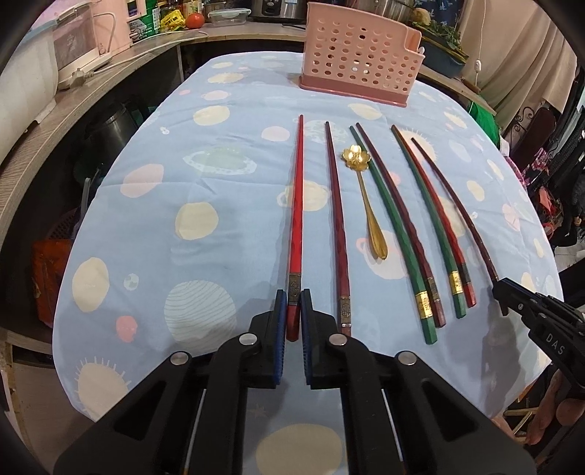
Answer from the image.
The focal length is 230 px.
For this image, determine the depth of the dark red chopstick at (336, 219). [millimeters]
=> 170 mm
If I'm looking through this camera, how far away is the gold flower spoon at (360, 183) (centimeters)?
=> 19.5 cm
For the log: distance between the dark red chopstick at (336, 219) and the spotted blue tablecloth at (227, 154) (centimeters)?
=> 12.0 cm
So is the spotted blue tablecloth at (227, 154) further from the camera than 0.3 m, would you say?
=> no
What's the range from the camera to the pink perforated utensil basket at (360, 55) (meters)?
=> 0.231 m
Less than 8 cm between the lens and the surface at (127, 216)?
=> no
